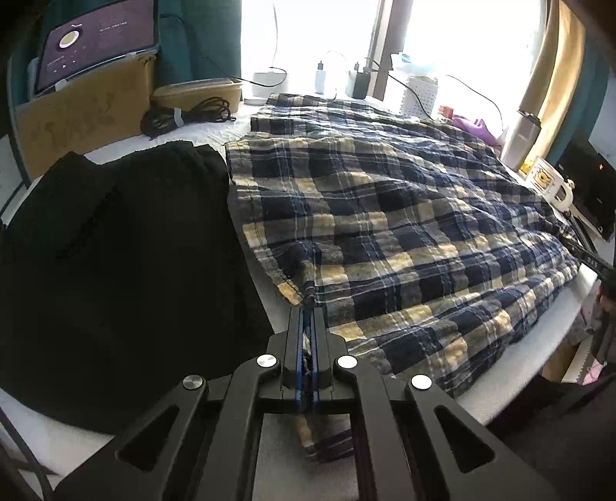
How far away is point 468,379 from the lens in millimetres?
108

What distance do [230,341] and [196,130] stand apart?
0.284 meters

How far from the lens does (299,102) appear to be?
0.364m

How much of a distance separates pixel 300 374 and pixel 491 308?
6.08 inches

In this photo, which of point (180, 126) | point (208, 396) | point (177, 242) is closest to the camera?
point (208, 396)

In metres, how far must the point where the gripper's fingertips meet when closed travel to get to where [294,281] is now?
0.022

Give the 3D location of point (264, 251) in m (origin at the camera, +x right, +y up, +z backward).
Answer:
(-0.027, 0.002, -0.146)

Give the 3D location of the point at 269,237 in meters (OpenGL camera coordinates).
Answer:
(-0.025, 0.012, -0.151)

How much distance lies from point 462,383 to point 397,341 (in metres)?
0.056

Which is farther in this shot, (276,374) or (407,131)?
(407,131)

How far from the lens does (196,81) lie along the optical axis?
11.71 inches

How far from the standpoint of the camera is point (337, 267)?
148 millimetres

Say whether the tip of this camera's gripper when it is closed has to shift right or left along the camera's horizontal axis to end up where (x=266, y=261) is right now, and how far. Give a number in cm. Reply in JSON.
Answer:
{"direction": "left", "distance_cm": 2.5}

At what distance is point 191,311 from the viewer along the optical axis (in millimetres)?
110

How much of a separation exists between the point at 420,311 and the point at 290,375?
105 mm

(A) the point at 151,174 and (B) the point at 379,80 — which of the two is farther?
(B) the point at 379,80

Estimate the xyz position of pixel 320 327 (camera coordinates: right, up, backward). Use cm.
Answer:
(0.5, -3.0, -9.5)

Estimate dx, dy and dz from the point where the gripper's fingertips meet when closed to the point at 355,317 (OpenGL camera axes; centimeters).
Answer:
(2.8, -0.1, -0.1)

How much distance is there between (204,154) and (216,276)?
131mm

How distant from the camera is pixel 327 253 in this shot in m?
0.152

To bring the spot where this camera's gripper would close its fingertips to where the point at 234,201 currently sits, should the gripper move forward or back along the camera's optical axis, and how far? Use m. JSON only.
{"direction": "forward", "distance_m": 0.032}

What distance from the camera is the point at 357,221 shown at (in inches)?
6.76

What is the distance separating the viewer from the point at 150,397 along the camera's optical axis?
0.256 feet

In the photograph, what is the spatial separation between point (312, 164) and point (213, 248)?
0.113m

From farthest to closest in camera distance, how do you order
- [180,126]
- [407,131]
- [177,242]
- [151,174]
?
[407,131], [180,126], [151,174], [177,242]

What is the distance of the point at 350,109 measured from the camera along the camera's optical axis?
36.7 centimetres
